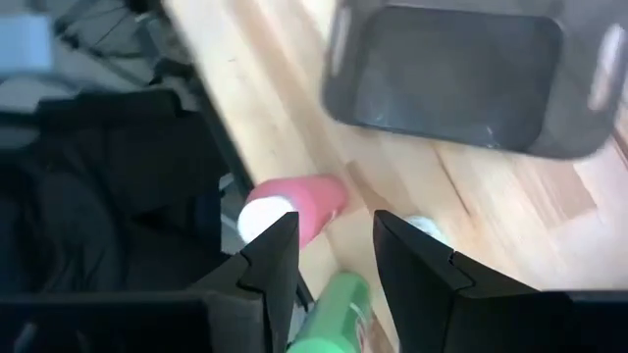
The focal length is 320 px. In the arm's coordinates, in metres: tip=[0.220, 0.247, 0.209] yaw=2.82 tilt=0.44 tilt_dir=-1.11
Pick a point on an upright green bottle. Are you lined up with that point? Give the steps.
Upright green bottle: at (339, 309)
Where the gripper would land: (393, 183)
Error right in the image ≈ -0.033 m
Error up in the image ≈ -0.092 m
Image right, in the arm's axes = (cos(yaw), sin(yaw)) = (cos(2.82), sin(2.82)) = (-0.949, 0.316)
Image up, in the arm's axes = (-sin(yaw), cos(yaw)) = (-0.316, -0.949)
Move = error right · image right + error up · image up = -0.033 · (-0.949, 0.316) + (-0.092) · (-0.316, -0.949) = (0.060, 0.077) m
New position = tip + move = (0.220, 0.247) + (0.060, 0.077) = (0.280, 0.324) m
Length of the move = √(0.060² + 0.077²) = 0.098 m
Lined up (within 0.02 m)? 0.098 ≥ 0.02, so no
